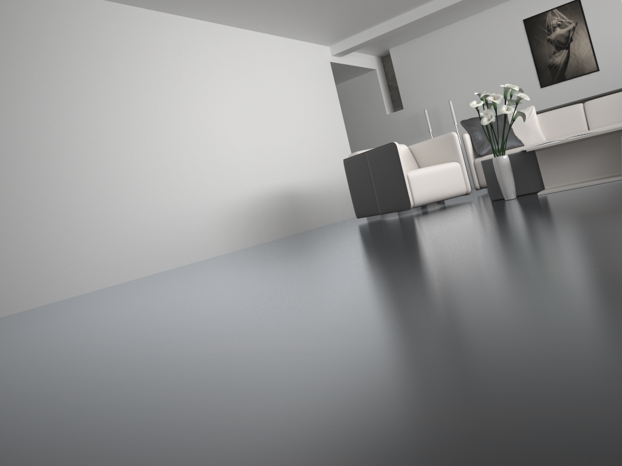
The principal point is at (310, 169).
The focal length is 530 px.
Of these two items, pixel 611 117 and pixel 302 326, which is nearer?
pixel 302 326

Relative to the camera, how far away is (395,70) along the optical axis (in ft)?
28.5

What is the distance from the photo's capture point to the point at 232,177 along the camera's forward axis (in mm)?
5634

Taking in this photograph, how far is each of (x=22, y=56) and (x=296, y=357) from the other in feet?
13.2

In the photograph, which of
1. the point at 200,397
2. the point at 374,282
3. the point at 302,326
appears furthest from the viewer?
the point at 374,282

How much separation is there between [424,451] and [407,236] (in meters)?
2.25

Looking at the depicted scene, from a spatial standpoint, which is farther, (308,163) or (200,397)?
(308,163)

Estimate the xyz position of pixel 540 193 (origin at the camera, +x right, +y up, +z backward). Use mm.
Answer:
(1508, -160, -3517)

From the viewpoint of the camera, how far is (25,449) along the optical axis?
2.56 feet

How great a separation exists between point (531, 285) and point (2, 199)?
148 inches

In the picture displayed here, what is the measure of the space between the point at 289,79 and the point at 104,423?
6234mm

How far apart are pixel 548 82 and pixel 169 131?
5221mm

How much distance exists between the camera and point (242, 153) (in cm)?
584

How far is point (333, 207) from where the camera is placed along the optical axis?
6.99 m

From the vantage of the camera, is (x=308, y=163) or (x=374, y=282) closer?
(x=374, y=282)

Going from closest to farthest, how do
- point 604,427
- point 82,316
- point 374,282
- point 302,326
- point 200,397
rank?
point 604,427, point 200,397, point 302,326, point 374,282, point 82,316

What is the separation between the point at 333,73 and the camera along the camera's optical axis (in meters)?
8.48

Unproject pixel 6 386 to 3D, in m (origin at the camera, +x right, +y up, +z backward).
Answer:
(-0.72, -0.52, -1.27)

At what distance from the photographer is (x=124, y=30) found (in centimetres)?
495

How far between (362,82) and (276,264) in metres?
6.60

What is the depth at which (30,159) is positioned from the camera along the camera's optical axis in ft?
13.1

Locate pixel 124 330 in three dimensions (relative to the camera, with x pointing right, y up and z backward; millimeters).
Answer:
(-601, -522, -1720)

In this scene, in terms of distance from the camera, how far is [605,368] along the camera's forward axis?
61 centimetres
